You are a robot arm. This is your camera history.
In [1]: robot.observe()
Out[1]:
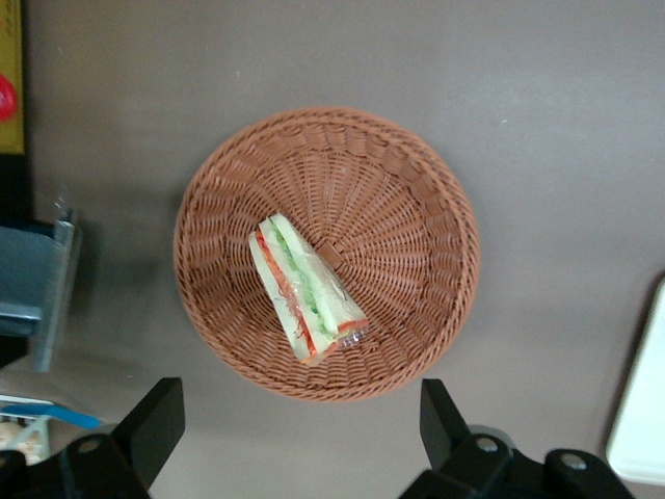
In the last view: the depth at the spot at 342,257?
around 42.0 centimeters
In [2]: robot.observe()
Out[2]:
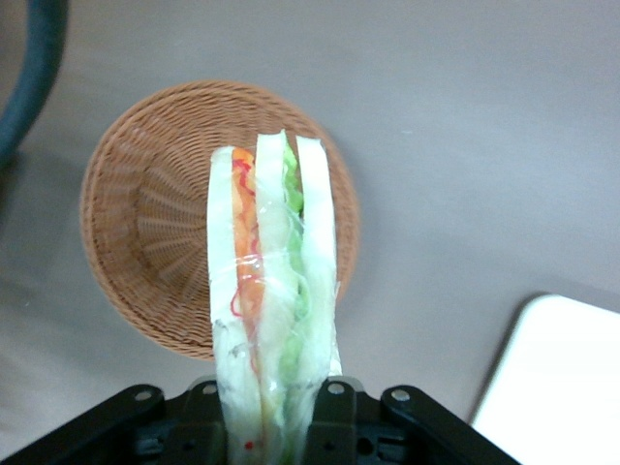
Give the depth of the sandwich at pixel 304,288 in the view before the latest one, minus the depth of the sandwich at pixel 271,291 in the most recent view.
24.2 centimeters
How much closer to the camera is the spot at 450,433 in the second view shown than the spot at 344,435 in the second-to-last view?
40.3 centimeters
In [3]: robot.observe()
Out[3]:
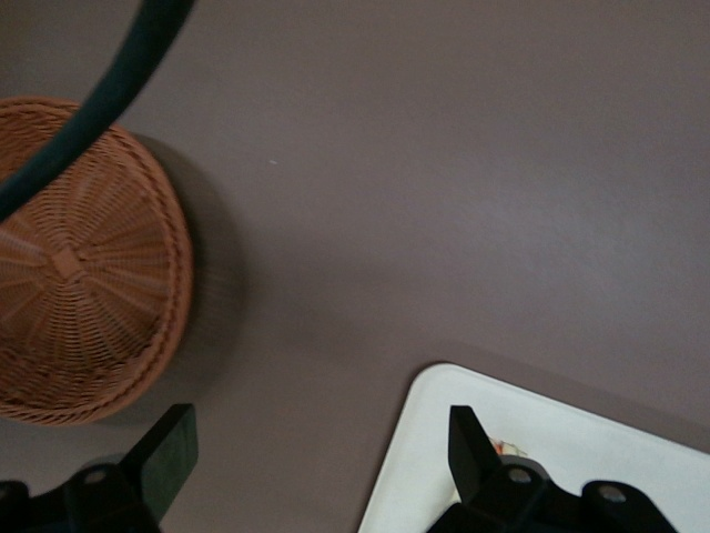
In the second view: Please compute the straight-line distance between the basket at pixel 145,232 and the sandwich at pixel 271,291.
around 37.0 centimeters
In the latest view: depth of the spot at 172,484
around 13.0 centimeters
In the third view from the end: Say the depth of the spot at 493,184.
around 41.0 centimeters
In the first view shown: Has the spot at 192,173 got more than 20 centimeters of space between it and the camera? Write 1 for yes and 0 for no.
1
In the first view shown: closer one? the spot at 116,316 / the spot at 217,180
the spot at 217,180
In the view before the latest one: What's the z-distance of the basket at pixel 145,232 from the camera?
around 43.3 centimeters
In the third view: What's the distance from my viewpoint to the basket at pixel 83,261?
around 41.2 centimeters
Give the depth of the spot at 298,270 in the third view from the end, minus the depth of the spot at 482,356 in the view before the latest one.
-8.0 centimeters
